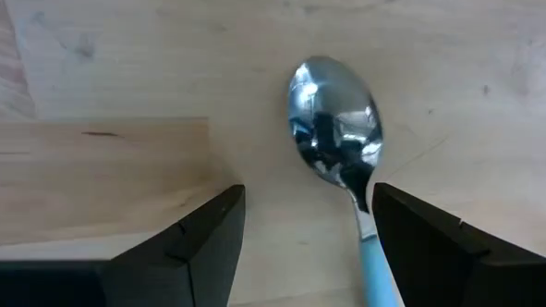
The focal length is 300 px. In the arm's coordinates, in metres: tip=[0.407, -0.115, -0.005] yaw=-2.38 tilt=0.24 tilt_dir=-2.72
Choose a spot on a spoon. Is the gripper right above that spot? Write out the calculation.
Spoon: pixel (336, 126)
Going straight down, the gripper lands at: (304, 183)
Error right in the image ≈ 0.006 m
Error up in the image ≈ 0.028 m
Image right, in the arm's axes = (cos(yaw), sin(yaw)) = (cos(-2.38), sin(-2.38)) = (-0.724, -0.690)
Image up, in the arm's axes = (-sin(yaw), cos(yaw)) = (0.690, -0.724)
Move = error right · image right + error up · image up = 0.006 · (-0.724, -0.690) + 0.028 · (0.690, -0.724) = (0.015, -0.024) m
Target = tip + move = (0.407, -0.115) + (0.015, -0.024) = (0.422, -0.139) m
Distance to move = √(0.015² + (-0.024)²) = 0.028 m
Lined up (within 0.02 m)? 0.028 ≥ 0.02, so no
